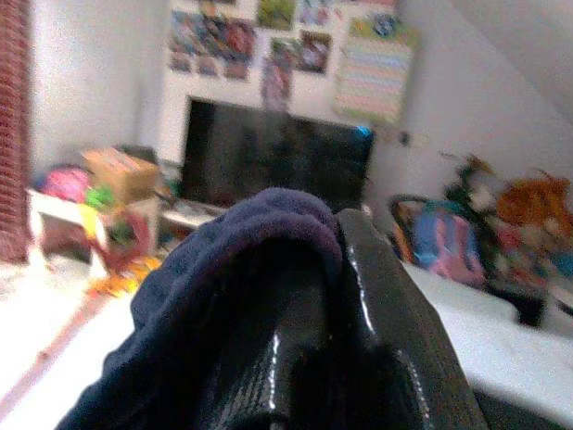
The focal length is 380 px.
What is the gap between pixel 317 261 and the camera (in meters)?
0.070

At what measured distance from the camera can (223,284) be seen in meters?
0.069

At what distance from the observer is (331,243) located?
7.2cm

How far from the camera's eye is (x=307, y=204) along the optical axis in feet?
0.265

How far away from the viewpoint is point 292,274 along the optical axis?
6.5 cm

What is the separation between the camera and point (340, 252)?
0.074m

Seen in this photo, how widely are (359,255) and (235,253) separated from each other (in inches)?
0.93

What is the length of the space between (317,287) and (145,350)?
0.031 m

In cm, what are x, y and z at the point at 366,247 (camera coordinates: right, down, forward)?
(1.6, 0.6, 7.4)

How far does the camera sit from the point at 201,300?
2.66 inches

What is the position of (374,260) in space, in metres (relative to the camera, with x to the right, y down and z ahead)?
(0.016, 0.009, 0.070)

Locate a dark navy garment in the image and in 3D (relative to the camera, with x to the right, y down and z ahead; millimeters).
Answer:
(204, 308), at (-15, 17, 68)

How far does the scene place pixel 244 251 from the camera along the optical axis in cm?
7.0
